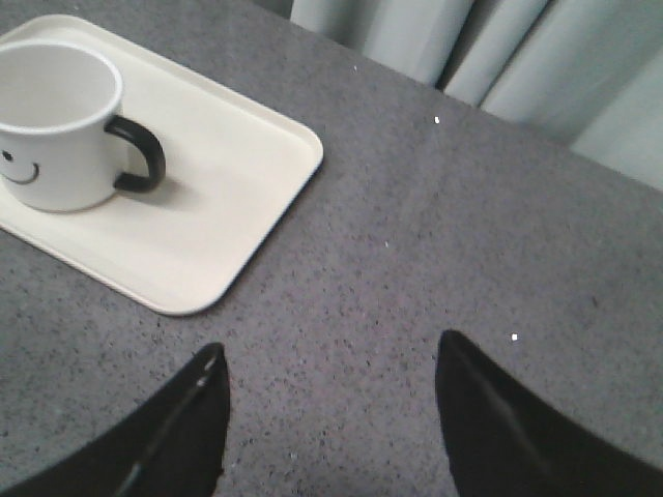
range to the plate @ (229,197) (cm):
41.1
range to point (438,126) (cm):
52.2
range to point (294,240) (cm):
40.1
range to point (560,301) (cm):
42.0
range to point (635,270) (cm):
45.9
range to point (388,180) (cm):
46.3
